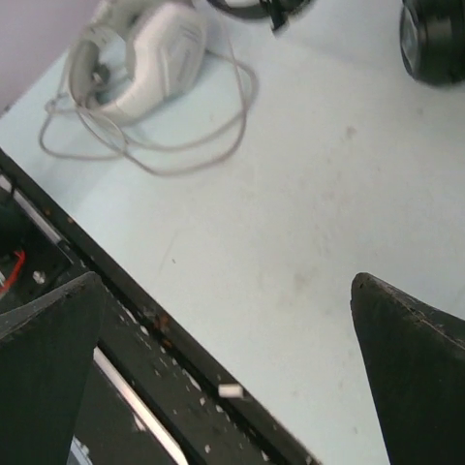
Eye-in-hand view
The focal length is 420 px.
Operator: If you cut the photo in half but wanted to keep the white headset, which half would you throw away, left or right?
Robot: right
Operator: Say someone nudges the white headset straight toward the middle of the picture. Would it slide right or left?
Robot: right
